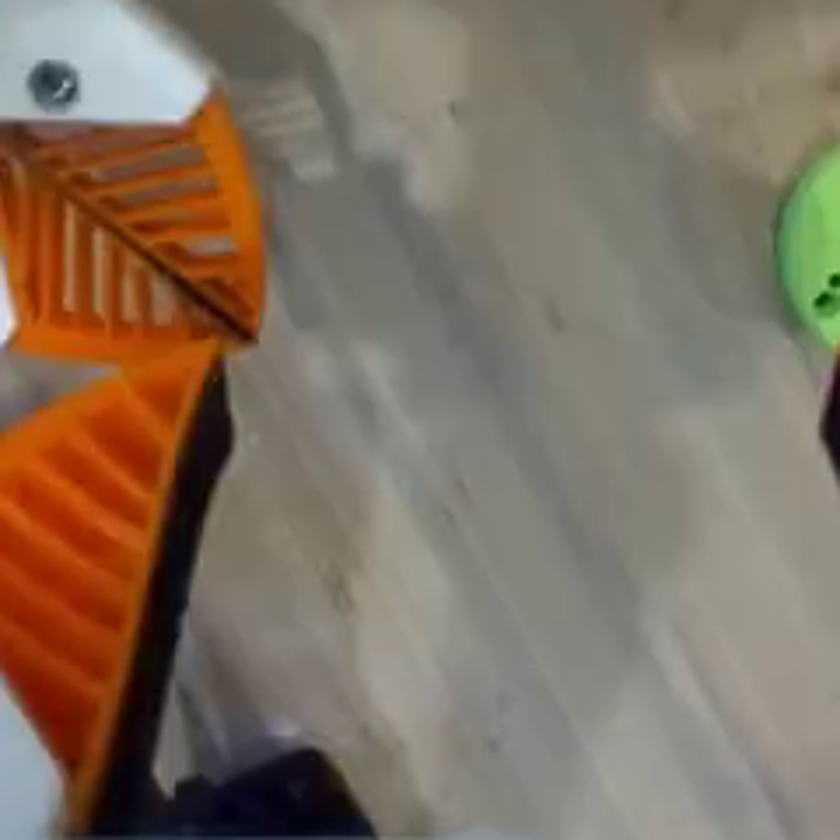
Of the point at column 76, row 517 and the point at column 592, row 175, the point at column 76, row 517 is higher.
